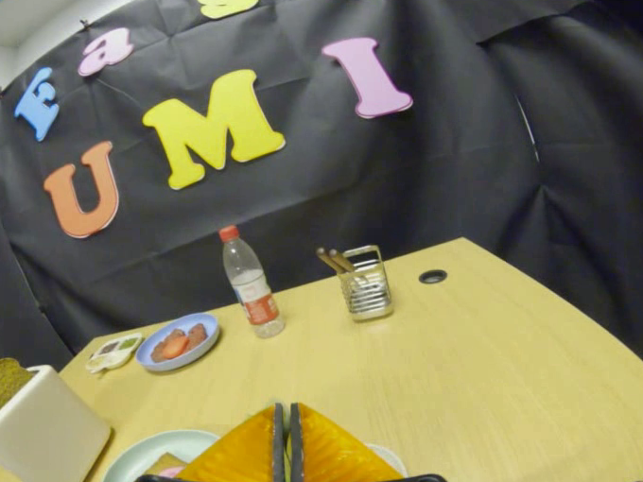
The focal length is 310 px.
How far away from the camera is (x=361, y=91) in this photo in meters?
0.755

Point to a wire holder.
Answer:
[366,284]

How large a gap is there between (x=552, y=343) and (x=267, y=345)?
471 millimetres

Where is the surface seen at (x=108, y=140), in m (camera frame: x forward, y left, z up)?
(0.748, 0.667, 0.398)

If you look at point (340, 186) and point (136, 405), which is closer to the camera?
point (136, 405)

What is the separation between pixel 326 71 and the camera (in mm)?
742

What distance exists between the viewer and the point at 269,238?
0.851m

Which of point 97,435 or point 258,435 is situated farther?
point 97,435

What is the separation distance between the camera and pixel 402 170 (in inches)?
32.45

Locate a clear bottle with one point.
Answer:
(251,284)

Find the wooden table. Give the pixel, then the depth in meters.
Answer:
(491, 379), 0.278 meters

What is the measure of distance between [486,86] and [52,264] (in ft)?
5.202

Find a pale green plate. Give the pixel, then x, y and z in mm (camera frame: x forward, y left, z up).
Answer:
(147, 459), at (235, 217, -312)

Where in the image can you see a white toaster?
(38, 433)

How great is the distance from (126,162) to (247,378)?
0.804 metres

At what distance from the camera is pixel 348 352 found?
0.432 m

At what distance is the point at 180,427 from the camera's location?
12.65 inches

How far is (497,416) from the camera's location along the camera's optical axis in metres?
0.221

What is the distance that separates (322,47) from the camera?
2.384ft

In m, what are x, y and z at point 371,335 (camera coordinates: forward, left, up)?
(0.458, -0.081, -0.171)

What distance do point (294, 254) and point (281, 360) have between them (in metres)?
0.448

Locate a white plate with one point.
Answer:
[391,457]

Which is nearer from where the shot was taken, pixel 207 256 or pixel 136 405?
pixel 136 405
